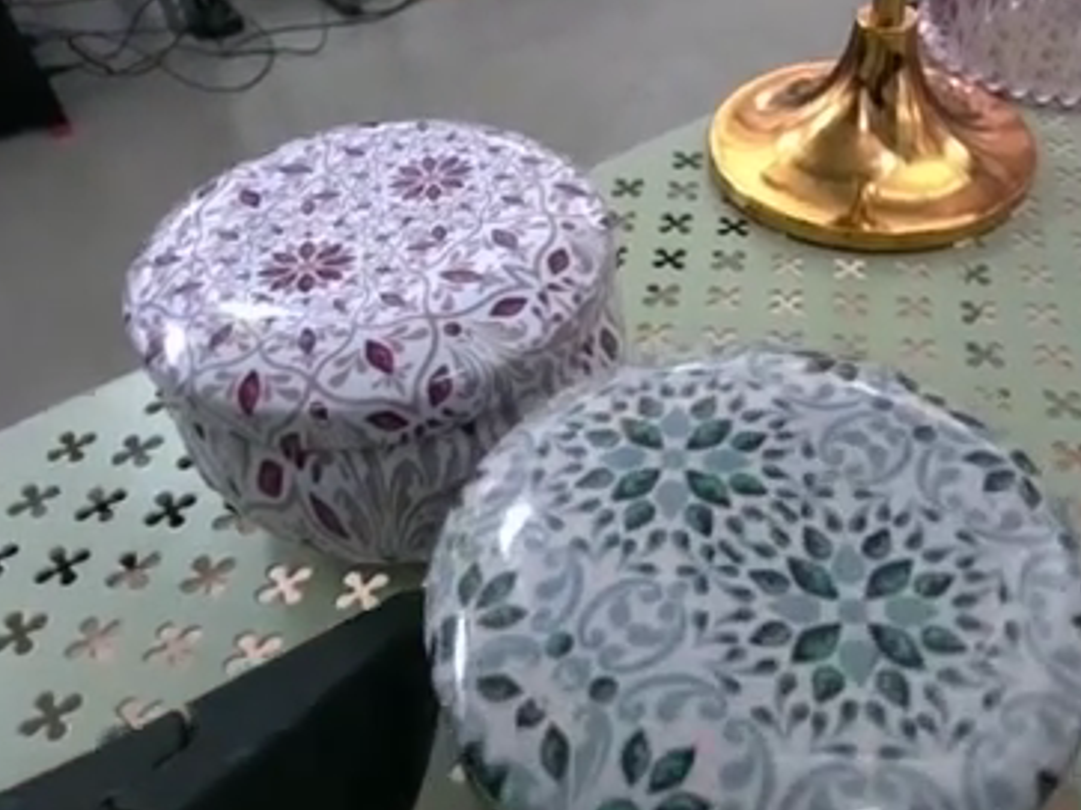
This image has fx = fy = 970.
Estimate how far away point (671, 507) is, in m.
0.087
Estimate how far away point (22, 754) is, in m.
0.122
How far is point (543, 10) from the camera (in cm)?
257.8
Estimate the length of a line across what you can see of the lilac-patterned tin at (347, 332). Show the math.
Actual size ≈ 6.3 cm
Opposite edges: (206, 479), (533, 142)
Apparent size = √((533 - 206)² + (479 - 142)²) = 470 px
